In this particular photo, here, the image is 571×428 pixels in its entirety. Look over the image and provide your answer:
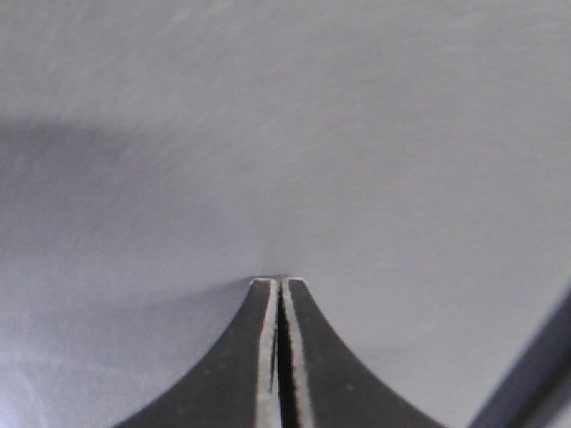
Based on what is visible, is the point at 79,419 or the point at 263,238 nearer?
the point at 263,238

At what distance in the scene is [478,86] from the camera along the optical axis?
0.344 ft

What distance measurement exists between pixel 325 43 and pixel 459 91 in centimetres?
3.3

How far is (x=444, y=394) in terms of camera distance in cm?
17.9

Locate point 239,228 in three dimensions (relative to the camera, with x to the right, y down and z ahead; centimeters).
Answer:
(-1.1, 0.4, 11.5)

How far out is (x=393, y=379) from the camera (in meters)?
0.158

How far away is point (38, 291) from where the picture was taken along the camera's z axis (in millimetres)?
113

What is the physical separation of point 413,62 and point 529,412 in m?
0.160

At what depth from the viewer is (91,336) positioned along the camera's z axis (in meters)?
0.126

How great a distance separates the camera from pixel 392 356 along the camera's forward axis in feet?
0.520

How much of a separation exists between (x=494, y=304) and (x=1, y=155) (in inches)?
5.54

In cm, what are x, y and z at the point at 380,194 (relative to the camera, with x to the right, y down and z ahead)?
(2.4, -0.5, 11.7)

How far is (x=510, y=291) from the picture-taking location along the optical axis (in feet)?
0.486

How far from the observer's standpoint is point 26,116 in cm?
9.0

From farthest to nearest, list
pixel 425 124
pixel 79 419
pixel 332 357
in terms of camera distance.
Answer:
1. pixel 79 419
2. pixel 425 124
3. pixel 332 357

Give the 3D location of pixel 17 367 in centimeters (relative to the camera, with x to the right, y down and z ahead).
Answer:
(-7.0, 4.0, 12.5)

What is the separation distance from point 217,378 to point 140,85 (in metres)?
0.057

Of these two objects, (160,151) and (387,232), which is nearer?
(160,151)

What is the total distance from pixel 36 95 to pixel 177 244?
45mm

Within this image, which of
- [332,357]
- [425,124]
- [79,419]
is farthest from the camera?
[79,419]

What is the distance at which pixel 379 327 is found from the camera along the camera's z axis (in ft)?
0.476

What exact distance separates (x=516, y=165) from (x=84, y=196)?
0.105 meters

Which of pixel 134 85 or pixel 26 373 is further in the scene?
pixel 26 373
